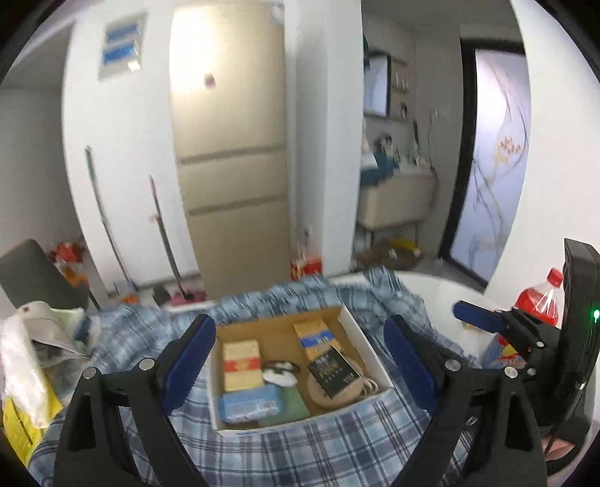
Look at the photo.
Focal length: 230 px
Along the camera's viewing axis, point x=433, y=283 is 52.0cm out.
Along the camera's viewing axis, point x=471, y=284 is 159.7cm out.
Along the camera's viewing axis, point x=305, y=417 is 25.4cm out.
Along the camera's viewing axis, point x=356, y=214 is 147.7cm out.
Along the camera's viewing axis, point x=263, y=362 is 34.1cm out.
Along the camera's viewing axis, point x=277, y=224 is 120.2cm out.
